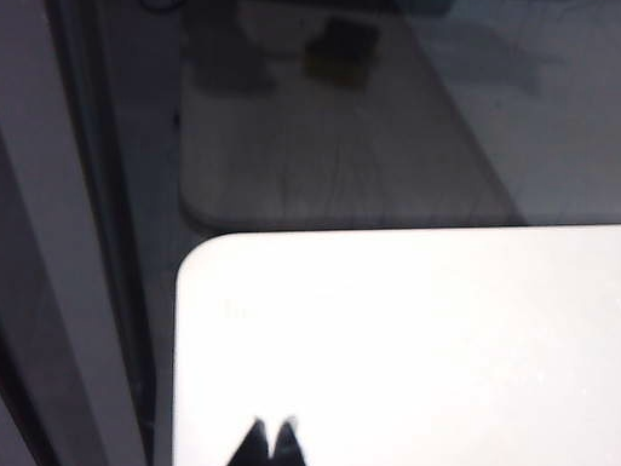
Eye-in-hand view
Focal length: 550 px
### Figure out the depth difference between pixel (x=121, y=449) and the closer pixel (x=226, y=248)
(A) 11.3 cm (B) 4.7 cm (C) 7.3 cm (D) 17.6 cm
A

### Between pixel (x=463, y=182) and pixel (x=414, y=432), which is at greater depth?
(A) pixel (x=463, y=182) (B) pixel (x=414, y=432)
A

### Compute the depth of pixel (x=481, y=437) in camera coordinates.
(A) 51.9 cm (B) 34.2 cm
B

### Give me the range from the camera to pixel (x=486, y=413).
(A) 16.5 cm (B) 35.5 cm
B

### So how far away from us is pixel (x=271, y=246) in this picture?
(A) 43.9 cm (B) 20.0 cm (C) 96.2 cm
A

